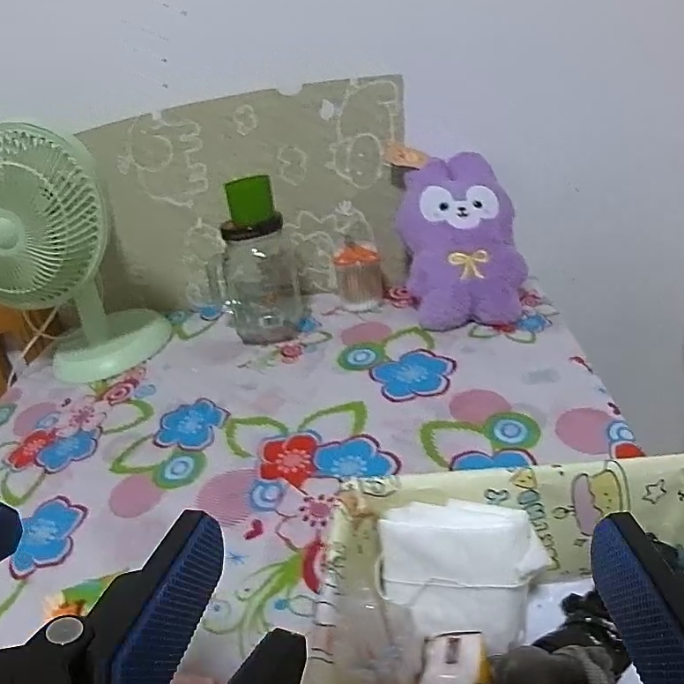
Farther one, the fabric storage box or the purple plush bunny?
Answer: The purple plush bunny
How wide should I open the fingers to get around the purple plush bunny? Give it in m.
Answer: About 0.121 metres
